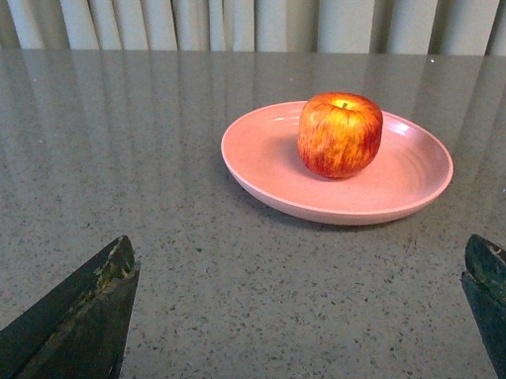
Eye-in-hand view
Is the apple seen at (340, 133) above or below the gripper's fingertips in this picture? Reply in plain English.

The apple seen at (340, 133) appears above the gripper's fingertips in the picture.

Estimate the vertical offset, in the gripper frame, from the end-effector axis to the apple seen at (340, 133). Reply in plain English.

The gripper's vertical error to the apple seen at (340, 133), expressed in its own frame, is 6.3 cm down.

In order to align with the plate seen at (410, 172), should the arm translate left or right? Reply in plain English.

Hmm, right.

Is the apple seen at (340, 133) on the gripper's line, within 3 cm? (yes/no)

no

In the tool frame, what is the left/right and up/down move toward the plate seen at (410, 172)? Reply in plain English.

You'd move 12.4 cm to the right and 11.2 cm down.

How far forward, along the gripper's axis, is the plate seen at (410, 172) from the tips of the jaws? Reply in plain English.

Roughly 21.2 cm ahead of the tips.

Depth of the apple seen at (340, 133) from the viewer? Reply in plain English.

Somewhere near 29.8 cm.

